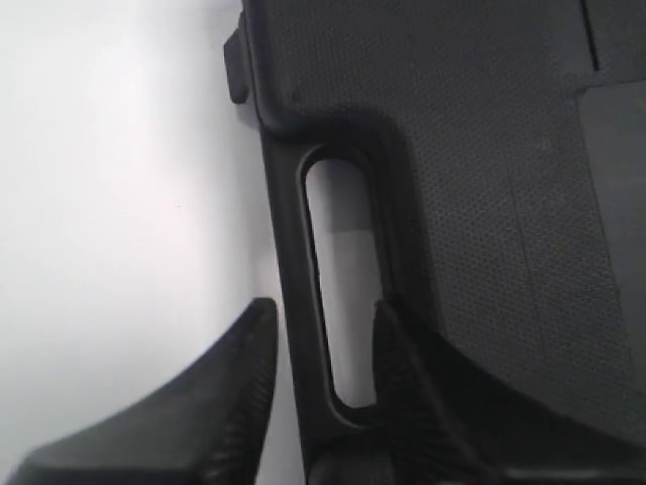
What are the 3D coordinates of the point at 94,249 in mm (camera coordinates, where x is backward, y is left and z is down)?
(-213, 97, 12)

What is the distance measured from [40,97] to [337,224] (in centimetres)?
14.2

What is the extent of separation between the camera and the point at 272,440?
20.5 cm

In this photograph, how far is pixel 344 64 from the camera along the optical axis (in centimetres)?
16.2

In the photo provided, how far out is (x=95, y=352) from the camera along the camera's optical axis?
20.8 cm

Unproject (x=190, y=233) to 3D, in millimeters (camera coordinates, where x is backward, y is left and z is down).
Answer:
(-215, 57, 6)

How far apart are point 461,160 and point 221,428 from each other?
0.391 feet

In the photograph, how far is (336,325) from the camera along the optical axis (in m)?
0.211

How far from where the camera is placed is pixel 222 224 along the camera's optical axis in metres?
0.216

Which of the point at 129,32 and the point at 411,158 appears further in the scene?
the point at 129,32

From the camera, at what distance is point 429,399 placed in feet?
0.242

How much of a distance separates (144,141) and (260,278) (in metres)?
0.079

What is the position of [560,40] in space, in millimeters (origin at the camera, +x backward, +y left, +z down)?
(-164, -78, -59)

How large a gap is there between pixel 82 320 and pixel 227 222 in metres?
0.072

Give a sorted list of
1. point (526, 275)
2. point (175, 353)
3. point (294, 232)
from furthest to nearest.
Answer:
point (175, 353)
point (294, 232)
point (526, 275)

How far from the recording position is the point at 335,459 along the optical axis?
15.9 centimetres

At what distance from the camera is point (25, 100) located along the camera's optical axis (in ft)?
0.723

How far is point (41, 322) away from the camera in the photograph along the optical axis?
20.9 cm

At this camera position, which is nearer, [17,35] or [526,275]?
[526,275]

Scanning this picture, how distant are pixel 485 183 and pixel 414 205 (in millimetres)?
23

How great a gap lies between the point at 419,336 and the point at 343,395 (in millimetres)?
124

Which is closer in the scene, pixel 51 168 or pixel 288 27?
pixel 288 27

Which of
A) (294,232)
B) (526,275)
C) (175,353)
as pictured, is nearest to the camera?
(526,275)
